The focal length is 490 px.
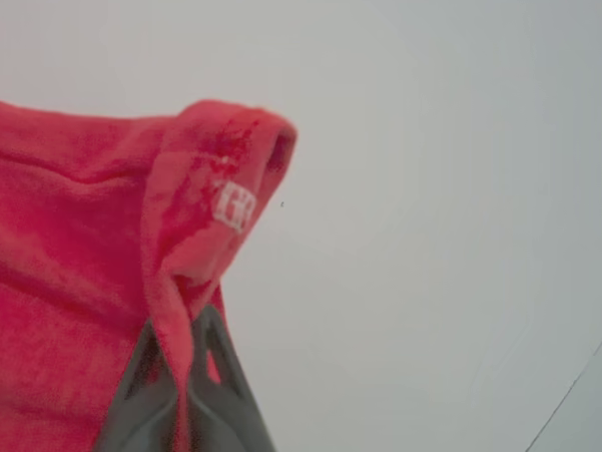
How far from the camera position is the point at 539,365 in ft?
1.383

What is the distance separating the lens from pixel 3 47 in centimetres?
27.7

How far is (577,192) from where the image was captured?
38.2 centimetres

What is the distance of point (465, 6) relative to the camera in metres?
0.340

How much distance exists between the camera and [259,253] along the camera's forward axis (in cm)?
33.6

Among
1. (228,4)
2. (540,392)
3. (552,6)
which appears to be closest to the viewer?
(228,4)

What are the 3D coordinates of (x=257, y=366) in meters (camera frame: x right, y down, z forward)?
(-0.031, 0.100, 0.357)

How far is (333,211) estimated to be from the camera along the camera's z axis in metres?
0.341

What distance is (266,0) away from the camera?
0.306 meters

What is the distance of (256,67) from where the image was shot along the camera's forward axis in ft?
1.003

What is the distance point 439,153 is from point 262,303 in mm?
149

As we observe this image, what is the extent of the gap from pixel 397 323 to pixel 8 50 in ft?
1.049

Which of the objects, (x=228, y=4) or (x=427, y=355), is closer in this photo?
(x=228, y=4)

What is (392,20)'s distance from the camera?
1.062 feet

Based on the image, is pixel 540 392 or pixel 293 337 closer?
pixel 293 337

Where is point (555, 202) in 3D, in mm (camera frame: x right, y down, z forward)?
(164, -15, 379)

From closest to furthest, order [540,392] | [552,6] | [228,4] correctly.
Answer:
1. [228,4]
2. [552,6]
3. [540,392]

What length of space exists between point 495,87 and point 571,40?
0.061 metres

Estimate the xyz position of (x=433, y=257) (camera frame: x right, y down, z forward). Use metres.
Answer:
(0.085, 0.021, 0.367)

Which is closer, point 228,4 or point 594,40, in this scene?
point 228,4

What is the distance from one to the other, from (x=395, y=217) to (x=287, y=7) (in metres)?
0.151

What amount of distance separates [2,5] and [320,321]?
0.977 feet

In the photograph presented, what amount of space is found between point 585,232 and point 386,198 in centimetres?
14.4
